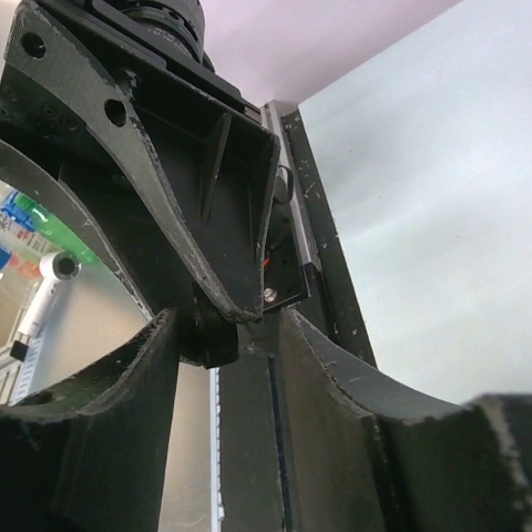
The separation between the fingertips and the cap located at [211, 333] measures 0.3 inches.
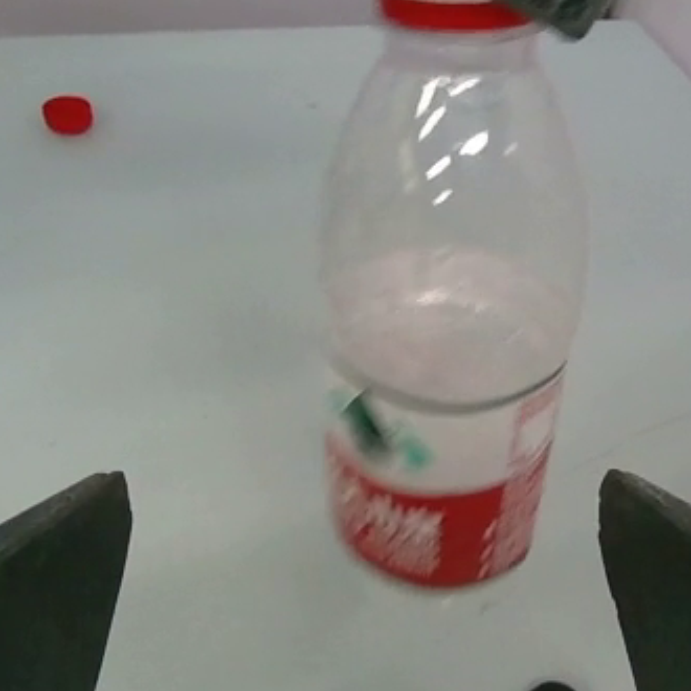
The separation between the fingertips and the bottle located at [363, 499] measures 2.0 inches.
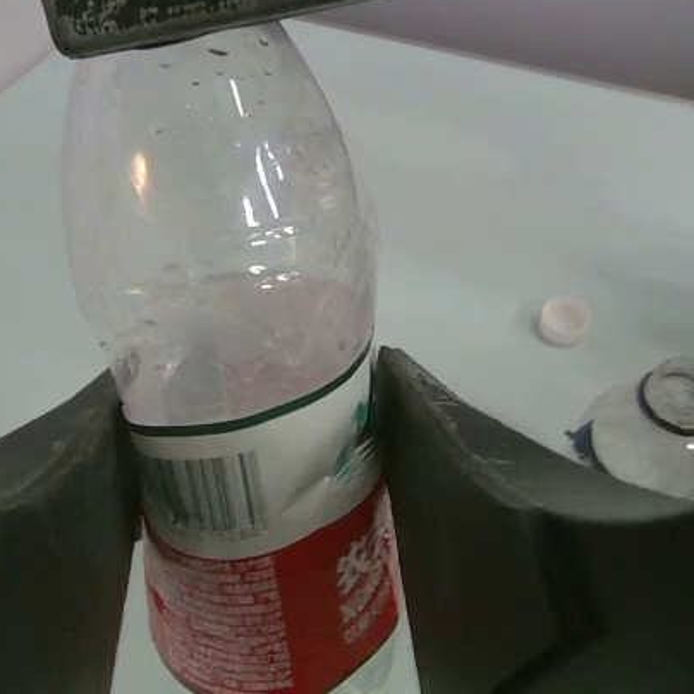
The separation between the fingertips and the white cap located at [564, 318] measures 14.4 inches.
